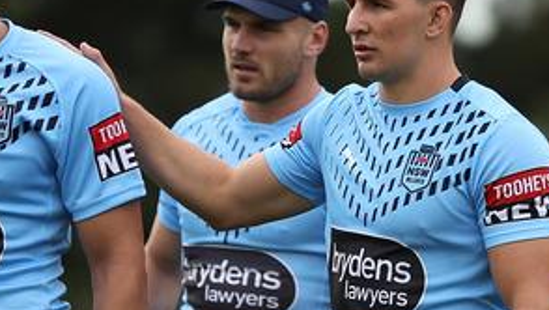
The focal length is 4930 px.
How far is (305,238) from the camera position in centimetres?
1830

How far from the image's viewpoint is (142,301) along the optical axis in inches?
588

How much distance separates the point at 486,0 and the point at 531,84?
2.92 meters

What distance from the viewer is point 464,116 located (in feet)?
50.2

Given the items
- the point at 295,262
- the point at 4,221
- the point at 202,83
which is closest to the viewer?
the point at 4,221

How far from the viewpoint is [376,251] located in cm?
1532

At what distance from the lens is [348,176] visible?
15623mm

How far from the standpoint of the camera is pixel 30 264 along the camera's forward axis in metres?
14.9

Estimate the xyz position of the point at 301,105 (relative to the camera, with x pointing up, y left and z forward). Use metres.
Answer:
(0.19, -0.10, 19.12)

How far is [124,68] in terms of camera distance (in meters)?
71.4

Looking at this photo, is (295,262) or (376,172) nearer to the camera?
(376,172)

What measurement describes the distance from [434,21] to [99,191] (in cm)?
131

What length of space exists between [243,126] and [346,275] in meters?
3.69

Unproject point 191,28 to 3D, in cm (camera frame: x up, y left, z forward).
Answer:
(184, 121, 7194)

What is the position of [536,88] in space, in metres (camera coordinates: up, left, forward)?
(0.95, -3.77, 70.95)

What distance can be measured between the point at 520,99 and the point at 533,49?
0.76 m

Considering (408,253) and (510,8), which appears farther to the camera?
(510,8)

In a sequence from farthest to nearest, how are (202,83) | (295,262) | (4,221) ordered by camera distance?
(202,83) → (295,262) → (4,221)

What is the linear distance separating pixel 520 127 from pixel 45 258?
1.50m

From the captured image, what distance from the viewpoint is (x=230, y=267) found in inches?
730

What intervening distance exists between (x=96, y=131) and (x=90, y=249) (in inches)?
15.1

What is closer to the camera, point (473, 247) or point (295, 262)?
point (473, 247)

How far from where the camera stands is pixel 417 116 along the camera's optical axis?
15448mm
